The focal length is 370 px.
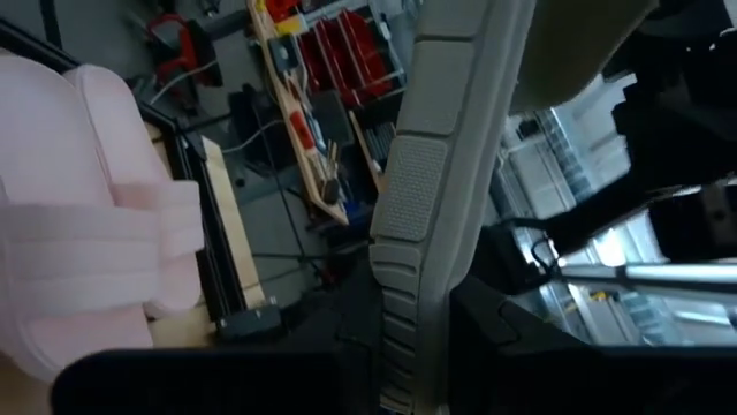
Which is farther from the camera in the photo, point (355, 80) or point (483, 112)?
point (355, 80)

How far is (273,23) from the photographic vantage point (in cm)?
240.6

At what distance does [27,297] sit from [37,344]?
0.095 feet

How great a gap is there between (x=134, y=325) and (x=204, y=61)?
2588 mm

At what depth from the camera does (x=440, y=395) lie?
8.3 cm

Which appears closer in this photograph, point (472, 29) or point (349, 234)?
point (472, 29)

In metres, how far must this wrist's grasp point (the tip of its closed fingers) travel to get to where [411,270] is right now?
0.028

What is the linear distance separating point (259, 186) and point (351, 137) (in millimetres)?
760

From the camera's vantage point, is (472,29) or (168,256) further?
(168,256)

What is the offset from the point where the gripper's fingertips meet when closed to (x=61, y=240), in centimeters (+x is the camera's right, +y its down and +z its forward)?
(-20.6, 0.0, 12.4)

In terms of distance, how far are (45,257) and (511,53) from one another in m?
0.281

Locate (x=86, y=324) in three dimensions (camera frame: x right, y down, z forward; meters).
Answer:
(-0.196, 0.078, 0.254)

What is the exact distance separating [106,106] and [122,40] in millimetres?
2388

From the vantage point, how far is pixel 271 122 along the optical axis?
2408 millimetres

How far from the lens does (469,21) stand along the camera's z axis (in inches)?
3.11

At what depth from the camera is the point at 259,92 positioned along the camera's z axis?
2.742 metres

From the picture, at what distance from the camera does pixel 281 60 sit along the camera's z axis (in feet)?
6.772

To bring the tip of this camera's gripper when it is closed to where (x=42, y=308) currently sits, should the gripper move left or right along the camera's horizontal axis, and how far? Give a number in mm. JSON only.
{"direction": "left", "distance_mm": 209}

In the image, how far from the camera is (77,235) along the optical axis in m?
0.241

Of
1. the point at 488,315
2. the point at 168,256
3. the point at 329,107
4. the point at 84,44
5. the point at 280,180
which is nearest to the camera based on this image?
the point at 488,315

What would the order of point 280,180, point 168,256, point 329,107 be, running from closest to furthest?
point 168,256
point 280,180
point 329,107

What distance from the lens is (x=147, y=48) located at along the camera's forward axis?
7.993 feet

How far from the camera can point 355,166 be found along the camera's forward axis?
5.068m

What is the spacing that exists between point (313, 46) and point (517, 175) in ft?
9.898

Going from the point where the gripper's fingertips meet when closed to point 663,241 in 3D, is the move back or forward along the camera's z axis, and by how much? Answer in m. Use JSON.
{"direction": "forward", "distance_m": 0.123}

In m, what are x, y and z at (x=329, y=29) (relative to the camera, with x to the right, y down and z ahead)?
(-0.549, -2.420, 4.955)

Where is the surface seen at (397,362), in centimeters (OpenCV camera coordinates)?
(0.6, 3.4, 8.3)
